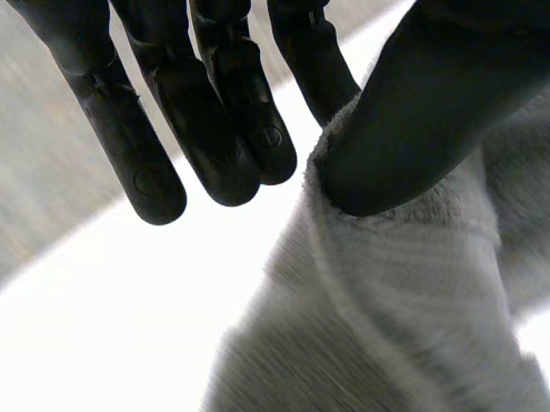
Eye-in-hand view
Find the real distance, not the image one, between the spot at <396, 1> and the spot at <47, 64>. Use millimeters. Just about 567 mm.
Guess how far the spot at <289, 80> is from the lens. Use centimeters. Around 71.6 cm.
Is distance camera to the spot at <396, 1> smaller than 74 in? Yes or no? yes
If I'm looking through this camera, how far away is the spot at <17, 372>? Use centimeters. Roughly 40.4 cm.
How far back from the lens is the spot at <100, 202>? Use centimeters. The spot at <100, 202> sits about 66.9 cm away.
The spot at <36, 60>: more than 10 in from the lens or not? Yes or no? yes
